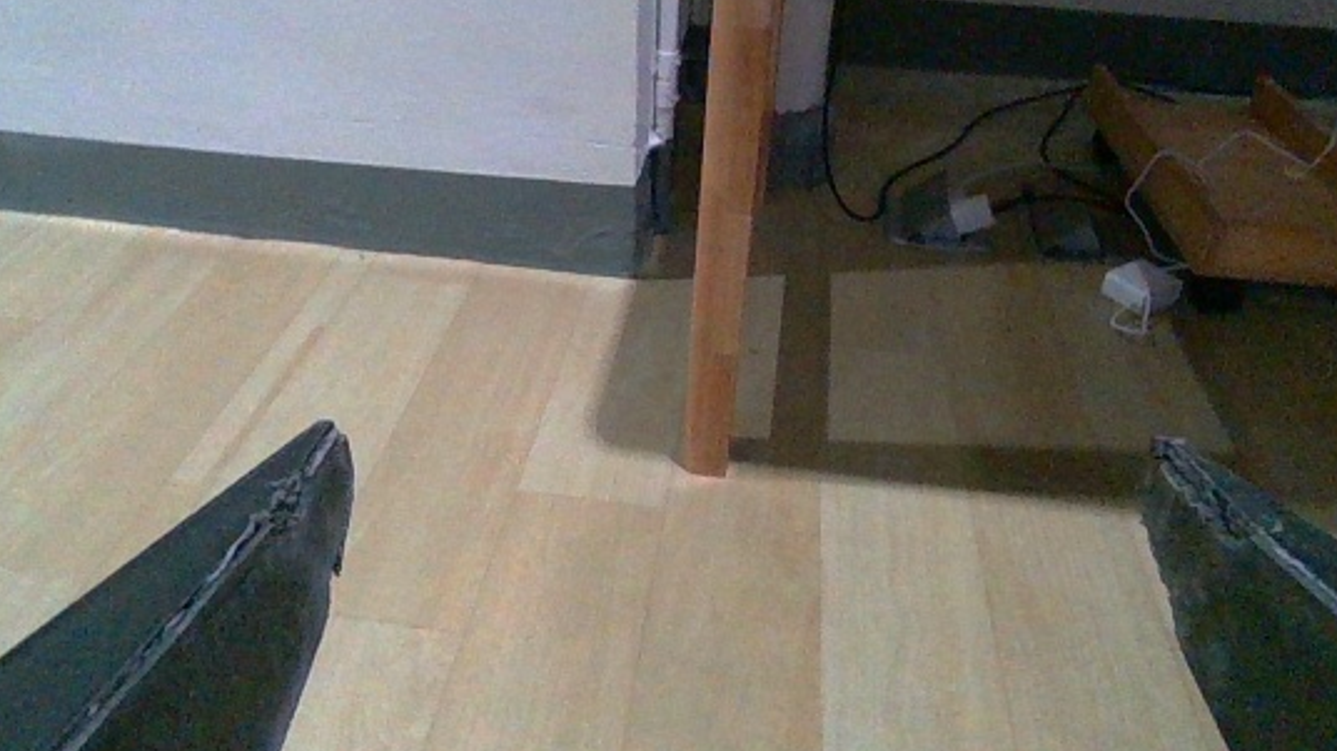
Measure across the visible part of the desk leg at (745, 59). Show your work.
True span ≈ 4.5 cm
Endpoints: (708, 57), (775, 62)
Span in the image = sqrt((775 - 708)^2 + (62 - 57)^2) = 67 px
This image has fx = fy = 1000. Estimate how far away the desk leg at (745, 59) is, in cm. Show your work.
Distance = focal length * true span / span in the image = 1000 * 4.5 / 67 = 67.2 cm
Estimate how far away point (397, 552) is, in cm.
75.4
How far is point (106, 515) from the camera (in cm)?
78.1
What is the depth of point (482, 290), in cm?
104.4
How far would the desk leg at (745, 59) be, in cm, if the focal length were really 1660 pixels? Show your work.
Distance = focal length * true span / span in the image = 1660 * 4.5 / 67 = 111.5 cm
